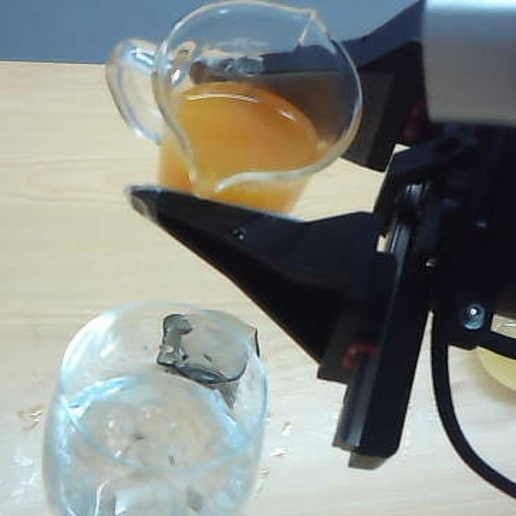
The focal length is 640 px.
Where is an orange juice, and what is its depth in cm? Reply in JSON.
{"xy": [239, 128], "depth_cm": 19.7}
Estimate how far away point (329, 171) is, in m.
0.641
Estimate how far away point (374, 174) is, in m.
0.651
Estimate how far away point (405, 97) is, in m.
0.215
